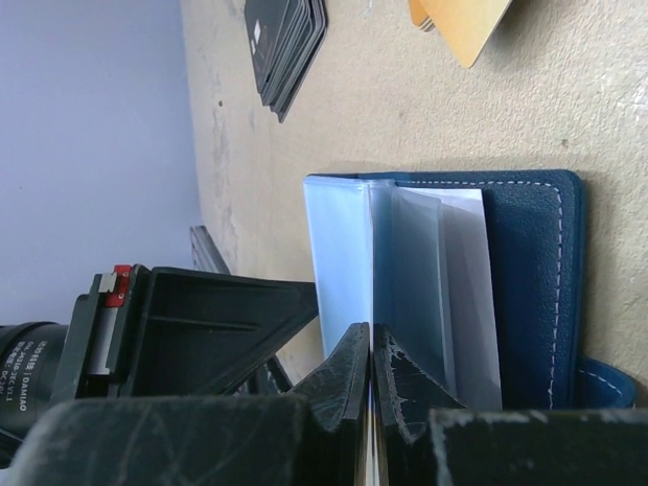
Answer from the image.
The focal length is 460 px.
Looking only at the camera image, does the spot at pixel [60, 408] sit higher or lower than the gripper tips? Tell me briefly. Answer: The spot at pixel [60, 408] is lower in the camera image.
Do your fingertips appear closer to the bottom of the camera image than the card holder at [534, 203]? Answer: Yes.
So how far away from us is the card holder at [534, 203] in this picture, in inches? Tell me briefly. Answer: About 4.0 in from the camera.
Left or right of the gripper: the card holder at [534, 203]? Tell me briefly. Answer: Easy: right.
